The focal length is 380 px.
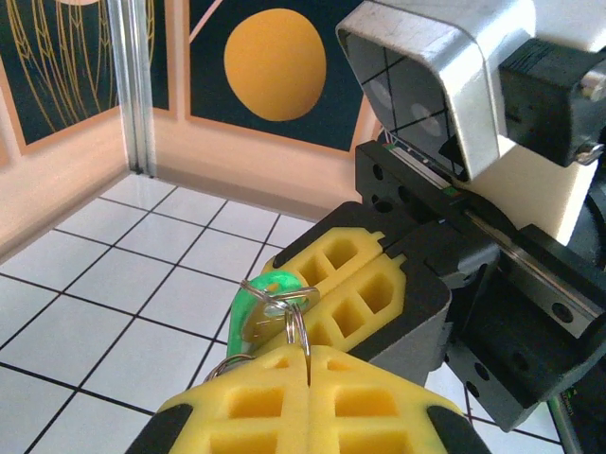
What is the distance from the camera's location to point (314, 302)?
4.57 inches

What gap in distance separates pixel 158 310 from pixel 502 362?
420 millimetres

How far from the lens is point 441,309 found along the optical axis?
0.333 ft

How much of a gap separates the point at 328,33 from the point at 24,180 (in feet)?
1.63

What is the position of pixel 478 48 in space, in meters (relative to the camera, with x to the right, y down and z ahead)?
(0.034, -0.035, 0.071)

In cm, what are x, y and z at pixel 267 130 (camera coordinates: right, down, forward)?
(-6.2, -18.3, 69.0)

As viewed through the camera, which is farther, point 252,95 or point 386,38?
point 252,95

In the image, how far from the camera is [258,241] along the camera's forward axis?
0.60 metres

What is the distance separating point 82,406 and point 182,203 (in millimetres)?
370

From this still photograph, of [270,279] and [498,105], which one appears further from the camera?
[270,279]

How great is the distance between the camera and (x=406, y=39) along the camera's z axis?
3.13 inches

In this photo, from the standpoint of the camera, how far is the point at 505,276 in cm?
11.9

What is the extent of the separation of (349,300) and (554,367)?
6.1 centimetres

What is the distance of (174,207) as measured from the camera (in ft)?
2.11

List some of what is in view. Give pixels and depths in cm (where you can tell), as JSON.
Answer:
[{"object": "green key", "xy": [240, 307], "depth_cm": 10.8}, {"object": "keyring", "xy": [295, 326]}]

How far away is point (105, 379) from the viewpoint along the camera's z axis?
380 millimetres

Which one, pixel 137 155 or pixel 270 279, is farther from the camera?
pixel 137 155

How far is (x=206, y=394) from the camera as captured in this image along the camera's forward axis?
0.07m
